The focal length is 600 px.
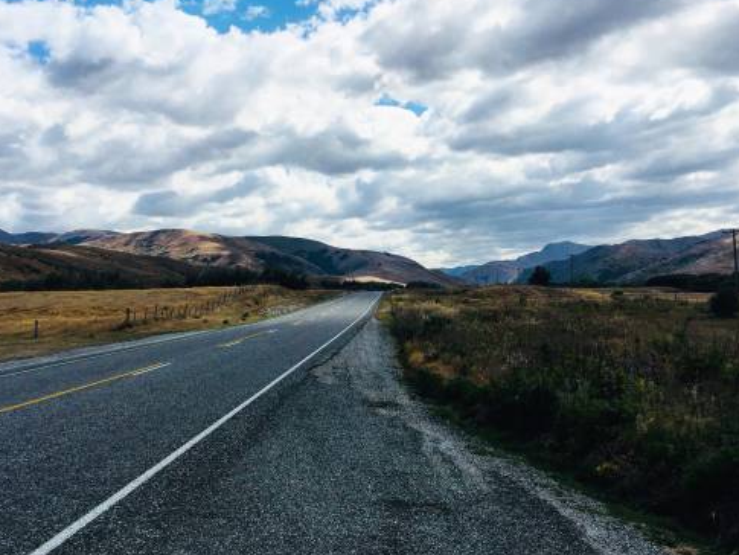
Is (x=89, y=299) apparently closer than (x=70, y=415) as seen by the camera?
No

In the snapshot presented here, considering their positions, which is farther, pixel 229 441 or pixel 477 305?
pixel 477 305

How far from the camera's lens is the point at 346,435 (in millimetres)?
9170

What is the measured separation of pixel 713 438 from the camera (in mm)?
7604

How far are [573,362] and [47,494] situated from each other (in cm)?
1035

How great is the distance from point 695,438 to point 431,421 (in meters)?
4.26

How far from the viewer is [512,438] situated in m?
9.65

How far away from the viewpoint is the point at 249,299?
68.2 m

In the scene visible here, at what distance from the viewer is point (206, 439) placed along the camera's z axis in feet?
28.3

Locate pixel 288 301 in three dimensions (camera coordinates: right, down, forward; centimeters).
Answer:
(-1033, 306, 7668)

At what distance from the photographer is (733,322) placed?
37908 mm

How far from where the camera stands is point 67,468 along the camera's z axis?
7049 millimetres

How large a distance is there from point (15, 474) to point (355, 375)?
384 inches

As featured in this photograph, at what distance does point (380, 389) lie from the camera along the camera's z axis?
13.8m

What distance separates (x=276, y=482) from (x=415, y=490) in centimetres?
155

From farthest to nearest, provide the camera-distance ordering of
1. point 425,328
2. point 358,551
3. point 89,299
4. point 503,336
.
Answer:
point 89,299, point 425,328, point 503,336, point 358,551

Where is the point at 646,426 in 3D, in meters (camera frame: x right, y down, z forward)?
(3.70, 1.99, 8.11)

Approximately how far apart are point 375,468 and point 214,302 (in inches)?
2203

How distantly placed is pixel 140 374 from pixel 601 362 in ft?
36.9

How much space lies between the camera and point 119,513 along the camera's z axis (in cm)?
563

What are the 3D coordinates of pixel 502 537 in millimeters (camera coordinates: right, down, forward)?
(1166, 2293, 5328)

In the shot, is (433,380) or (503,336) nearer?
(433,380)

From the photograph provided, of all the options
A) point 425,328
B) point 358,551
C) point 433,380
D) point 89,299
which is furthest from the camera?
point 89,299
